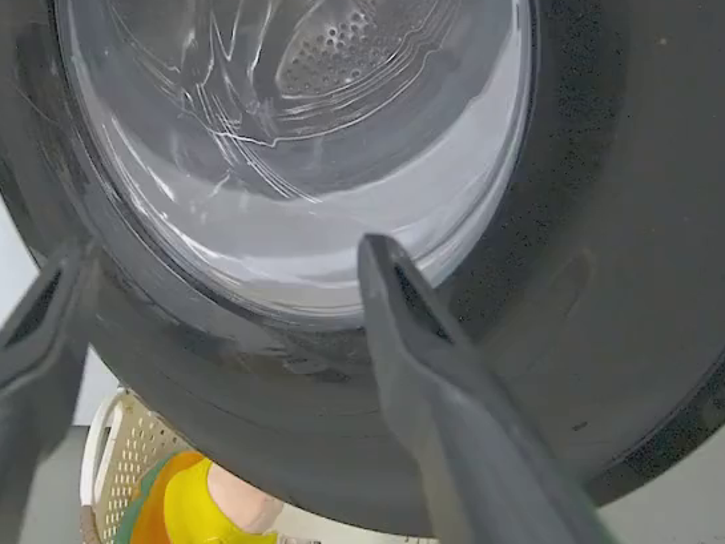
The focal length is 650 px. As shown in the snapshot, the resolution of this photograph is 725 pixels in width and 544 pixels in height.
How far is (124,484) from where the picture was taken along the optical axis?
54.8cm

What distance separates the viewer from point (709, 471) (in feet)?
2.67

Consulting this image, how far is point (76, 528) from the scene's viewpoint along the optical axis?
0.60 metres

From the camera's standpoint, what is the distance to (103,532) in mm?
475
